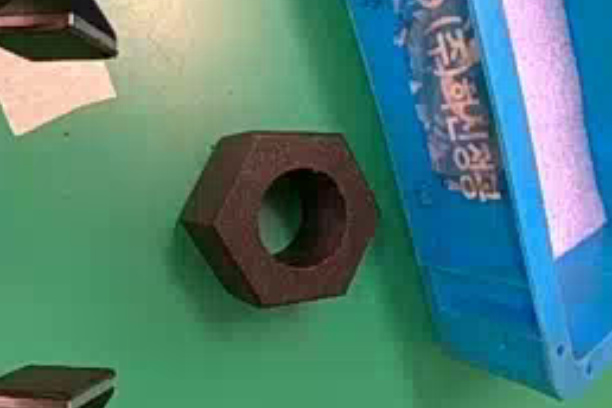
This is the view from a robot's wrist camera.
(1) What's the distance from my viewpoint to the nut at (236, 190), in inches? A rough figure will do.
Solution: About 9 inches from the camera.
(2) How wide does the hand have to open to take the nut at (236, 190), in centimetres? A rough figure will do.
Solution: Roughly 10 centimetres.
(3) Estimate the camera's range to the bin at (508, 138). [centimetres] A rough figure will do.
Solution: 26 centimetres from the camera.
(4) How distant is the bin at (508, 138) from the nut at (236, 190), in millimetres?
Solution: Just about 136 millimetres.
